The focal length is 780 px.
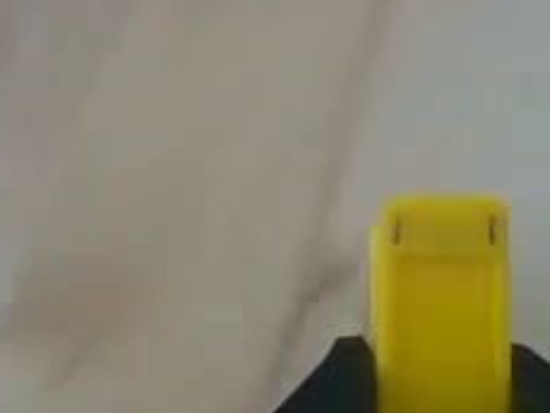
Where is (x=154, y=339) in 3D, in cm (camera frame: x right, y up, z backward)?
(-1.8, -2.1, -12.3)

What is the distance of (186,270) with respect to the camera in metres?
0.128

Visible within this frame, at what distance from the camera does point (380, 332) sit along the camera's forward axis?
0.317 ft

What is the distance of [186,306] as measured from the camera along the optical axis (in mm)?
125

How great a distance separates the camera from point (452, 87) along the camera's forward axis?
0.456 feet

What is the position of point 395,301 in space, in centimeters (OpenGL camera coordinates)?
(1.5, -1.2, -9.7)

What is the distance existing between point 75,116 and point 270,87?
0.035m

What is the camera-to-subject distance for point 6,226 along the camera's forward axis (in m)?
0.136

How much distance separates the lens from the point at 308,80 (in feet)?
0.470

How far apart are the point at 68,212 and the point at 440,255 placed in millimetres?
67

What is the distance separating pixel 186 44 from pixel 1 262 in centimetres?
5.2

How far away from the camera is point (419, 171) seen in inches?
5.18

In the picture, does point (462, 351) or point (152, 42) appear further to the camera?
point (152, 42)

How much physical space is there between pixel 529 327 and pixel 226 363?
0.154 feet

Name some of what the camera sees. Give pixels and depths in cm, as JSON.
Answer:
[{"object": "yellow tape roll", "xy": [443, 361], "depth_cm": 9.4}]

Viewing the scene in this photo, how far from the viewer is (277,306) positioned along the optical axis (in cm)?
12.3
